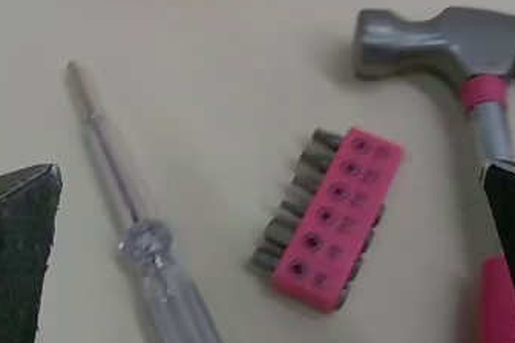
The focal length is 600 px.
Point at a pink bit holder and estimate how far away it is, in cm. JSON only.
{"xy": [331, 221], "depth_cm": 15.5}
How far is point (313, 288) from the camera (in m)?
0.15
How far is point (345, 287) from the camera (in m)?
0.15
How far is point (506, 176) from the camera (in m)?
0.09
